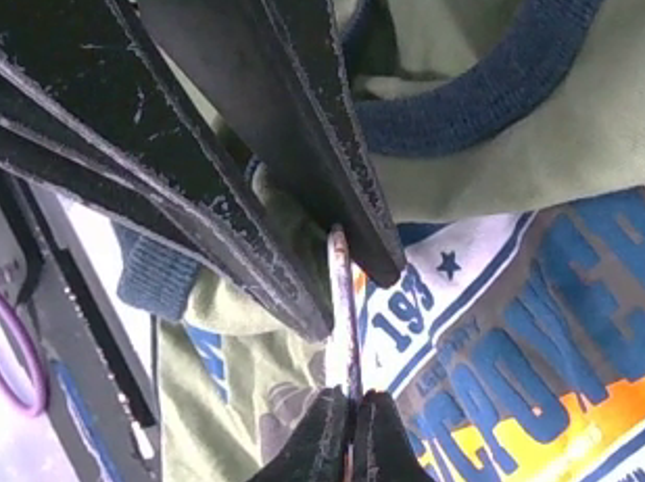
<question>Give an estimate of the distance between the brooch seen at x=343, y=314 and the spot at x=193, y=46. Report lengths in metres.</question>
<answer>approx. 0.054 metres</answer>
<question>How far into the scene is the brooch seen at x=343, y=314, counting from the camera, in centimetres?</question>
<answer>approx. 14.5 centimetres</answer>
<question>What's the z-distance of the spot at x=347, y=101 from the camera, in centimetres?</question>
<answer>approx. 14.0 centimetres</answer>
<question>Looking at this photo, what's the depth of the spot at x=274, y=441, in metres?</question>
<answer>approx. 0.282 metres</answer>
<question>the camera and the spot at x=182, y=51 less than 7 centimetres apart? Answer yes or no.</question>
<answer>no</answer>
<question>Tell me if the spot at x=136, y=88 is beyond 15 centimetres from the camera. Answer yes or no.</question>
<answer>no</answer>
